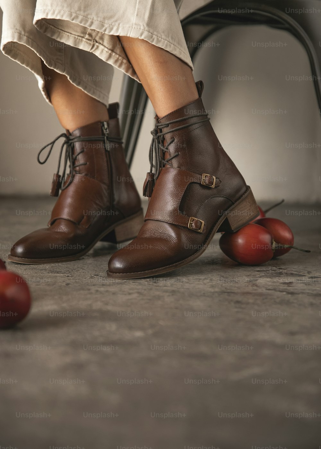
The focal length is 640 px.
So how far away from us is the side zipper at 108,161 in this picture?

99.8 cm

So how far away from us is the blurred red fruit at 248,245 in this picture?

88.3 cm

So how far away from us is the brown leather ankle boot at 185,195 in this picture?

86.0 cm

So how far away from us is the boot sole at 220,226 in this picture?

90.1 cm

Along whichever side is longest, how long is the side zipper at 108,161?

13.3 cm

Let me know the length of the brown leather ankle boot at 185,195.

26.5 cm

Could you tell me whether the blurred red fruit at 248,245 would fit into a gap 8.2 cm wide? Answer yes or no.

yes

